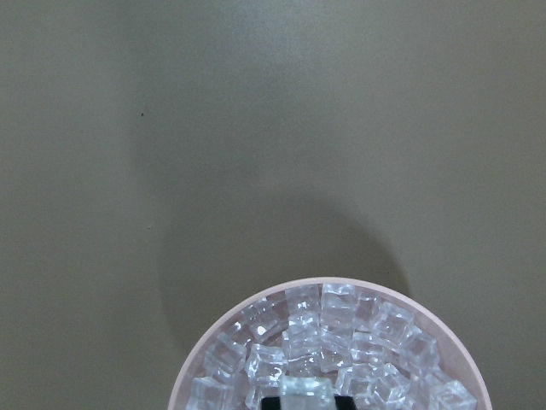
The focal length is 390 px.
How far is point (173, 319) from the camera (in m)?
0.338
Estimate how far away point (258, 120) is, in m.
0.333
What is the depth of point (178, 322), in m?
0.338
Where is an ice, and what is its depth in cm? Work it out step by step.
Location: (302, 393)
Endpoints: (280, 392), (333, 392)
Apparent size = 333 - 280 = 53 px
Physical size ~ 1.9 cm
Distance from the camera = focal length * physical size / apparent size = 390 * 1.9 / 53 = 14.0 cm
